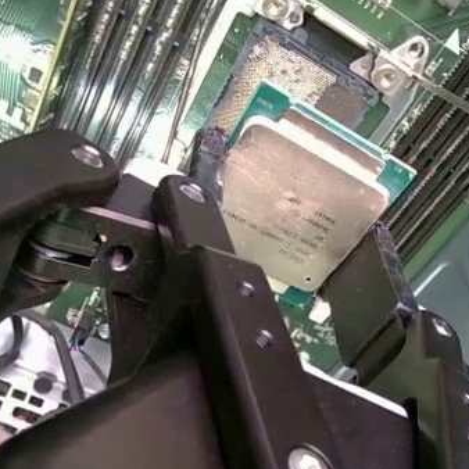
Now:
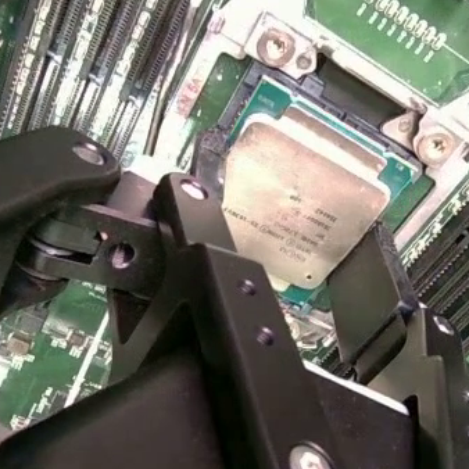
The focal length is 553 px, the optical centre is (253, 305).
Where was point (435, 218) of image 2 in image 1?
[390, 136]
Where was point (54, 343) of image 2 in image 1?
hidden
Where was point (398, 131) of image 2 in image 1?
[361, 68]
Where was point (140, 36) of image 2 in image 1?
[183, 1]
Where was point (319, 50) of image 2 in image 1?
[305, 9]
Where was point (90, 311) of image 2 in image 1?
hidden
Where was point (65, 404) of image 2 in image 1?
hidden
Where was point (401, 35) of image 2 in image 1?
out of view
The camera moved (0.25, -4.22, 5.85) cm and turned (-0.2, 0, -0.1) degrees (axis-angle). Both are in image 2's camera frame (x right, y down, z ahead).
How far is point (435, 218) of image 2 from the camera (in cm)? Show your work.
Match in image 1: (390, 136)
Lens distortion: small
With the camera's turn undone = (390, 136) rotated by (0.2, 0, 0.1) degrees = (390, 134)
Parallax in y = 134 − 218 = -84 px
Pixels from centre = 134 − 305 = -171 px
Depth = (focal length × move down − pixels from centre × move ahead) ÷ parallax = (553 × (-4.22) − (-171) × 5.85) ÷ (-84) = (-2333.66 − (-1000.35)) ÷ (-84) = -1333.31 ÷ (-84) = 15.9 cm
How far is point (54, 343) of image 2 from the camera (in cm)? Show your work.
Match in image 1: hidden, so can't triangulate
Estimated depth ≈ 18.8 cm
